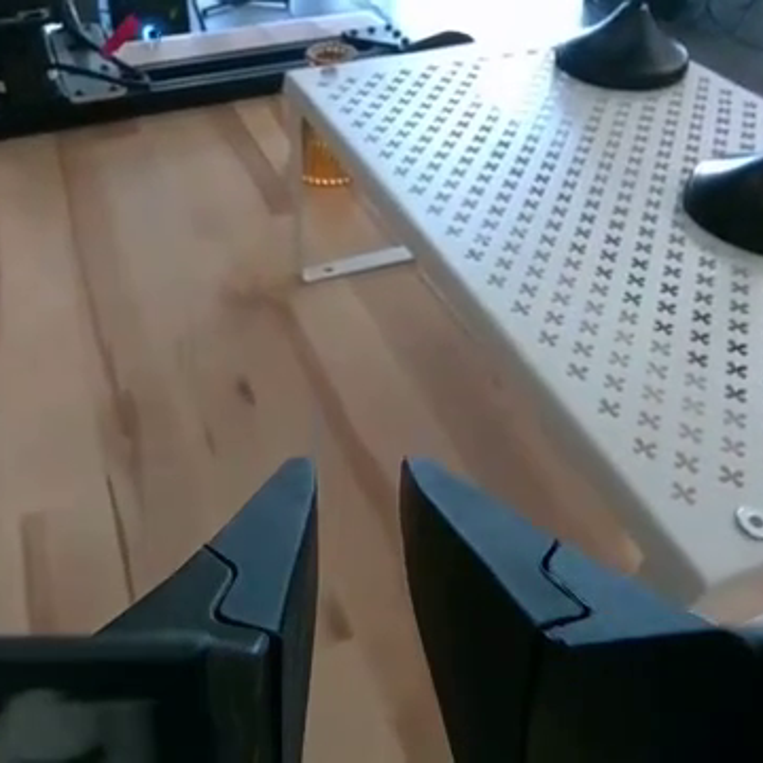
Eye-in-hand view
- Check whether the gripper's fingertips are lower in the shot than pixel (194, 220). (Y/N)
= Y.
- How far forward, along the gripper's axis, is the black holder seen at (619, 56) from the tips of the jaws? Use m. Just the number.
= 0.293
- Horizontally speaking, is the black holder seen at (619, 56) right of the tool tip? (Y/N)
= Y.
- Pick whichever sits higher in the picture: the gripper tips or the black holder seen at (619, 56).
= The black holder seen at (619, 56).
